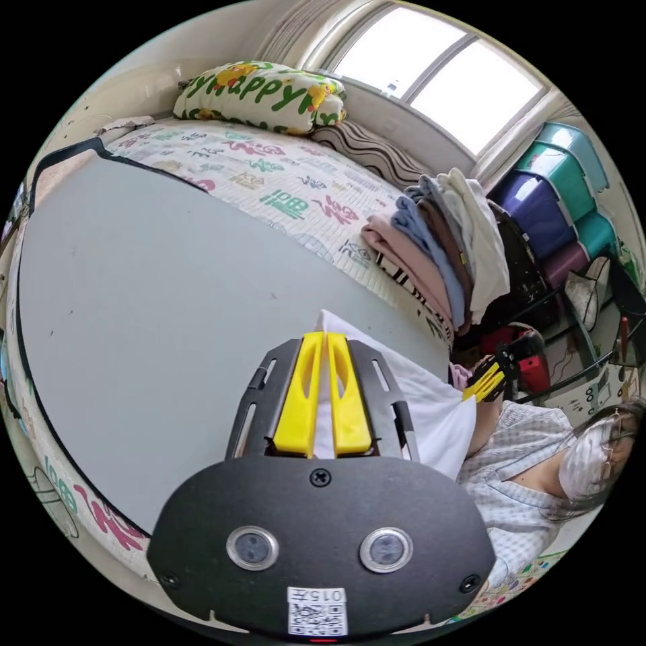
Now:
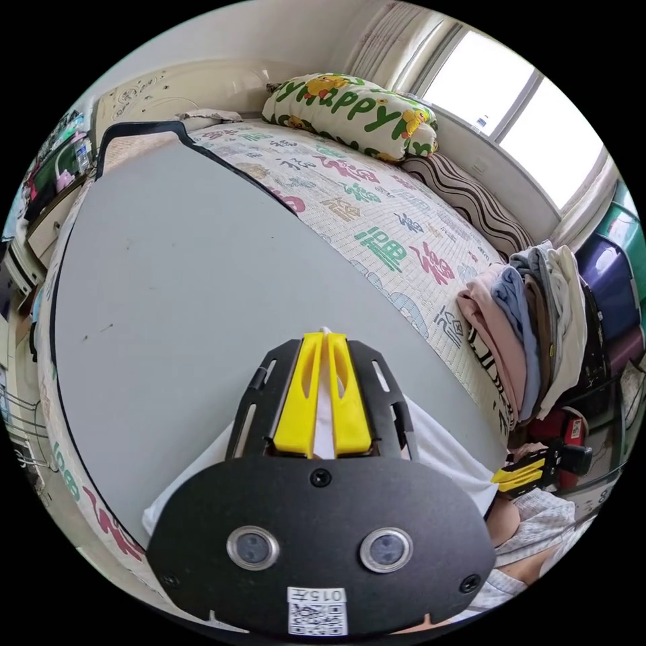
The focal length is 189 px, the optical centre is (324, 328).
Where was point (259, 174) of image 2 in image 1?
[173, 168]
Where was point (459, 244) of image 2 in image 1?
[365, 194]
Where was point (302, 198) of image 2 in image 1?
[212, 179]
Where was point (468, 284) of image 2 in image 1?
[368, 218]
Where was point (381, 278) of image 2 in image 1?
[285, 225]
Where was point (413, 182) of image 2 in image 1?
[322, 149]
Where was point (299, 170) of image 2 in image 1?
[209, 157]
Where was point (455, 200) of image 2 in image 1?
[365, 159]
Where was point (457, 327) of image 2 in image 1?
[364, 254]
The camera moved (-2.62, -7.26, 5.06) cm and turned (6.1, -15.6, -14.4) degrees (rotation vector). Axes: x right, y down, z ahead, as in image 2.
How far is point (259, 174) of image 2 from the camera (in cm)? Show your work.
Match in image 1: (173, 168)
Lens distortion: too large to triangulate
Depth by eye ≈ 31.9 cm
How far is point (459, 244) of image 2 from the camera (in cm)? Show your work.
Match in image 1: (365, 194)
Lens distortion: too large to triangulate
Depth by eye ≈ 44.4 cm
